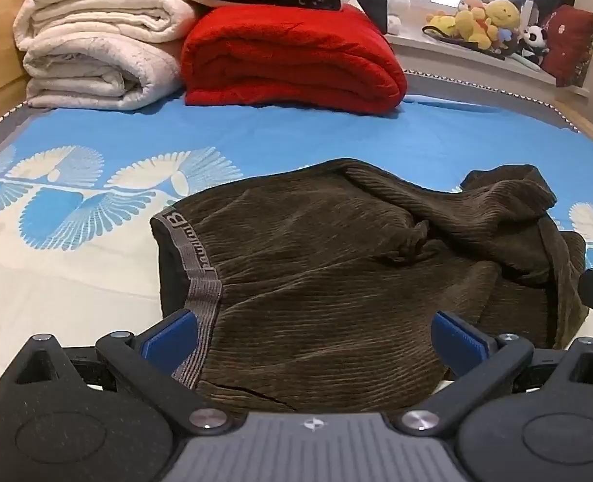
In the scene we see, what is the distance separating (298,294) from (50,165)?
61.5 cm

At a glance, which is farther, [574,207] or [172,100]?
[172,100]

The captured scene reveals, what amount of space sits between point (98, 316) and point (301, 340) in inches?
9.61

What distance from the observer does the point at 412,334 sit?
0.390m

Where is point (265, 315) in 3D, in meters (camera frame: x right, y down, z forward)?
(-0.035, 0.082, 0.401)

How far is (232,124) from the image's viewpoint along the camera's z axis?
0.795 metres

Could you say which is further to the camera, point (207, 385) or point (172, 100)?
point (172, 100)

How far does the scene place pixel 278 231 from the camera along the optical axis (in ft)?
1.719

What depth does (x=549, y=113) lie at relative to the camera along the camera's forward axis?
1139mm

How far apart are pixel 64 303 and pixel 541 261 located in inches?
26.51

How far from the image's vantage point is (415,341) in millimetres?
378

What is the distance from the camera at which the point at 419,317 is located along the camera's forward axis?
0.417 m

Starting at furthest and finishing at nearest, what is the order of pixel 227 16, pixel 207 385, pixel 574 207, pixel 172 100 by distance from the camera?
pixel 172 100
pixel 227 16
pixel 574 207
pixel 207 385

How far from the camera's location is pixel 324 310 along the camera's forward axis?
16.48 inches

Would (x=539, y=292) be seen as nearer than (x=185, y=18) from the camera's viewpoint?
Yes

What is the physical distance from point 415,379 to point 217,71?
2.626 feet

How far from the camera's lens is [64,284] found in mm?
420

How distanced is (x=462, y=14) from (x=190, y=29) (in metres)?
1.178

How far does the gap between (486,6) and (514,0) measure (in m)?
0.273

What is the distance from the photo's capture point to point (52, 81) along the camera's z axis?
2.717 ft

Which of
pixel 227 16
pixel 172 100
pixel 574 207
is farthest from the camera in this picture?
pixel 172 100

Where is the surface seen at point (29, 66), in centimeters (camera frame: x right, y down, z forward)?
(-81.8, -51.0, 79.2)

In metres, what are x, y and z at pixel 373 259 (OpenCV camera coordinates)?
(0.102, 0.025, 0.485)
